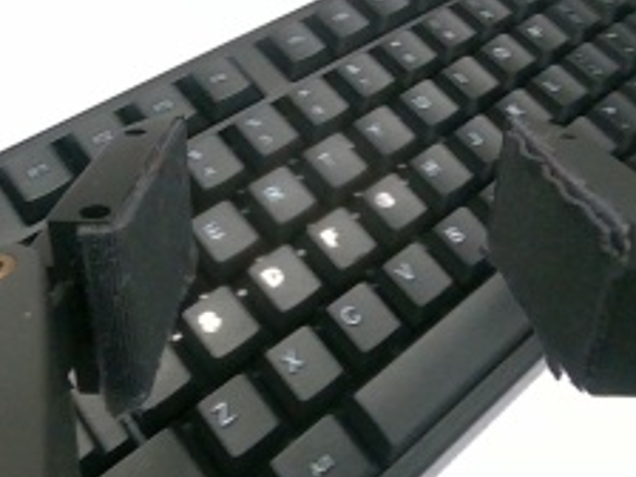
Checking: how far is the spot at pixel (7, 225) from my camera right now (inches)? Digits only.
5.9

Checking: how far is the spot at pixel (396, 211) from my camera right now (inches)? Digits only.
6.5

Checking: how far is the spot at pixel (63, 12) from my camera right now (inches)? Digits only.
8.2

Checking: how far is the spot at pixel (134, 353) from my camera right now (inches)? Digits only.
3.3

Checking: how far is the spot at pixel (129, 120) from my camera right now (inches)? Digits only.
6.7

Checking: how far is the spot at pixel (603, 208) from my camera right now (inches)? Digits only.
3.3

